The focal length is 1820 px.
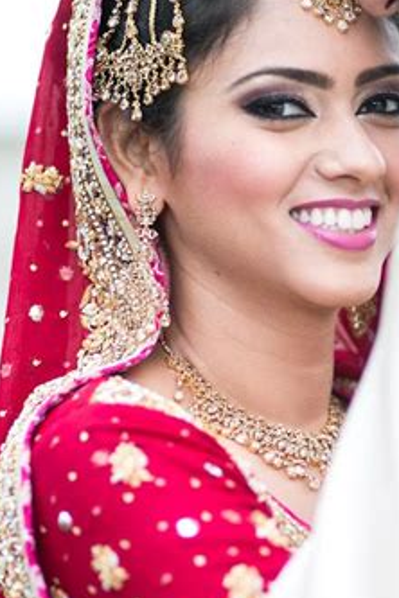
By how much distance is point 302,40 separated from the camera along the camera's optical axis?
2.52 m

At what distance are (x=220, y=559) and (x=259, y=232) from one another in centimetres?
62

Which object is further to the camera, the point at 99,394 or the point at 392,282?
the point at 99,394

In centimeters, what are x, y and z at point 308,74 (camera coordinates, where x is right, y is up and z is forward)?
(15, 31, 251)

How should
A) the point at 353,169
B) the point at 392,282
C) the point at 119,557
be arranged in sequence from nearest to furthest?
1. the point at 392,282
2. the point at 119,557
3. the point at 353,169

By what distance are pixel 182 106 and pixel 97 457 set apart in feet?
2.01

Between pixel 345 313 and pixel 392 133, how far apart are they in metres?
0.39

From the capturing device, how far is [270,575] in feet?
6.64

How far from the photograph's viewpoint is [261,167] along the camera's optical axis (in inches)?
97.7

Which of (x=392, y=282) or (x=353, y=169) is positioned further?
(x=353, y=169)

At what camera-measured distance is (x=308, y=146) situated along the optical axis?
2498mm

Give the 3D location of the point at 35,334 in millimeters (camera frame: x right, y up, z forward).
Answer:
(-236, -52, 2621)

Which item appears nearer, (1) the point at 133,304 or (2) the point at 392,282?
(2) the point at 392,282

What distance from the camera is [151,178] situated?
8.64 ft

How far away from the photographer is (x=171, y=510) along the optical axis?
2.09 m

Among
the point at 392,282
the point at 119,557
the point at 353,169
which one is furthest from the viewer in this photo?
the point at 353,169

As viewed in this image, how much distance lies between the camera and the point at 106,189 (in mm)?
2627

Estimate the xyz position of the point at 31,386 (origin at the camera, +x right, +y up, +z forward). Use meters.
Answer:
(-0.24, -0.12, 2.58)

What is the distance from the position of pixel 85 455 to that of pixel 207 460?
0.49 ft

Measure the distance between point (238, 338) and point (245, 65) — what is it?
1.26 ft

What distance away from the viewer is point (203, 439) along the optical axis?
2.25 metres

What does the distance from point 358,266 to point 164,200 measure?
0.31 m

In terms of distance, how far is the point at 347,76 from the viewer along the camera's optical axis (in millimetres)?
2529
